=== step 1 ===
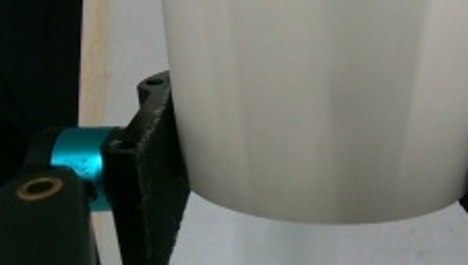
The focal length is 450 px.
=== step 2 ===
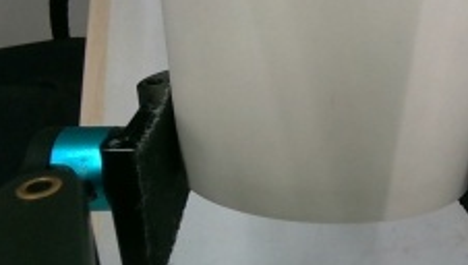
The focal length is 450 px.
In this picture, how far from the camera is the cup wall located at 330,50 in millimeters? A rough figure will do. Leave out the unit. 65
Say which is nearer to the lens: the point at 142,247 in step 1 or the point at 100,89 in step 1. point at 142,247 in step 1
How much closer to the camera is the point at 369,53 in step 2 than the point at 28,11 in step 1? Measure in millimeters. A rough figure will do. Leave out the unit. 251
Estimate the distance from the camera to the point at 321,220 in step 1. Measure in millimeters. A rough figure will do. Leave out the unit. 74
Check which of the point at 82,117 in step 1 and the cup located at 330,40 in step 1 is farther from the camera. point at 82,117 in step 1
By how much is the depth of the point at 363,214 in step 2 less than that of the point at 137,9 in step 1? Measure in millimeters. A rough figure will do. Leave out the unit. 109
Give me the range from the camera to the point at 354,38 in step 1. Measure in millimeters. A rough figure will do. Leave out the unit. 64
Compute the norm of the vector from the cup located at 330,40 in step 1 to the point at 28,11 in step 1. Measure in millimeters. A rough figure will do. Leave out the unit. 301
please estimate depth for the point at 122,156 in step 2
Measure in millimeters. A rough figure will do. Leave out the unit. 75
